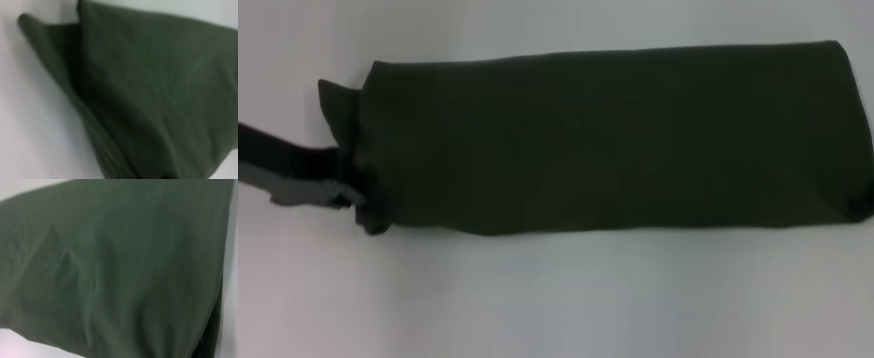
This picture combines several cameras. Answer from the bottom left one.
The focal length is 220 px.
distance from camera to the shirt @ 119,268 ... 0.234 m
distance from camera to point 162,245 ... 0.218 m
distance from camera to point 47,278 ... 0.270 m
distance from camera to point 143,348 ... 0.213 m
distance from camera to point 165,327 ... 0.209 m
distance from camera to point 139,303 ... 0.215 m
